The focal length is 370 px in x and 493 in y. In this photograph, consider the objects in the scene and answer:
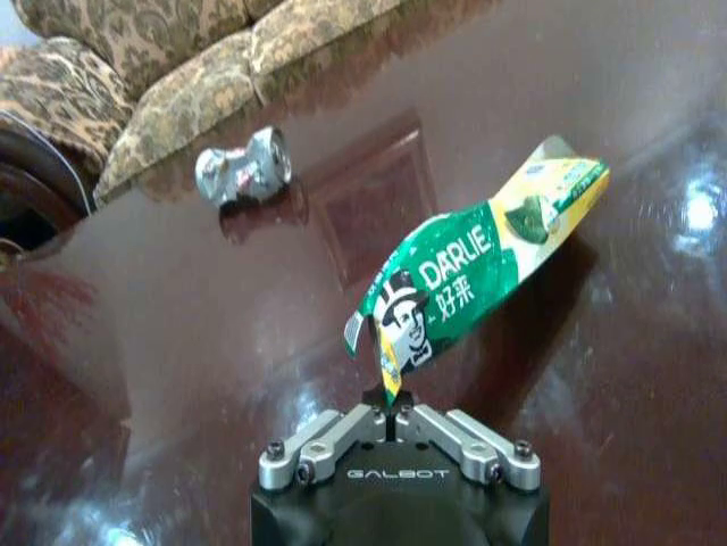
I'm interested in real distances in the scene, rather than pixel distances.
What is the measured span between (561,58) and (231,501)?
1.556ft

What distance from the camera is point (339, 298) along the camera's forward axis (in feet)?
1.072

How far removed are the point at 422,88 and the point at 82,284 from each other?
1.763 feet

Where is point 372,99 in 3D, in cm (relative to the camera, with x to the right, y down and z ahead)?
(0.9, -19.8, 54.0)

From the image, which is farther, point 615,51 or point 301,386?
point 615,51

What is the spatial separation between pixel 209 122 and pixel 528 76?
0.908 metres

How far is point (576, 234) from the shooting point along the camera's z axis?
0.903 feet

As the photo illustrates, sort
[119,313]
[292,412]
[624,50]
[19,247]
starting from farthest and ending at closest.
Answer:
[19,247], [119,313], [624,50], [292,412]

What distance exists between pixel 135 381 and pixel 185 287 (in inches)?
3.83

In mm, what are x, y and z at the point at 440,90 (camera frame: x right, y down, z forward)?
(98, -187, 486)

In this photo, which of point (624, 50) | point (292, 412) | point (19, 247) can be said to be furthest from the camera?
point (19, 247)

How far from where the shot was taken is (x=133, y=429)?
329 millimetres

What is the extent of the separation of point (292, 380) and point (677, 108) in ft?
1.205

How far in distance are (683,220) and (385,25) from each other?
3.023 feet

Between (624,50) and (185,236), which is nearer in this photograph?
(624,50)

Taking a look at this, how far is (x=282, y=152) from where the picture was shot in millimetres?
477

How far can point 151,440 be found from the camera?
31.5 cm

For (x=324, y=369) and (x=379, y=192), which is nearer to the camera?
(x=324, y=369)

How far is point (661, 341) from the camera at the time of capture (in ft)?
0.691

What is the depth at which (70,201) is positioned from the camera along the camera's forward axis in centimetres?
108.7

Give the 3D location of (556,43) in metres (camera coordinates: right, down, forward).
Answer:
(0.232, -0.215, 0.445)

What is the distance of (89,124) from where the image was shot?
116.5 cm

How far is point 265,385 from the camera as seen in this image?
302 mm
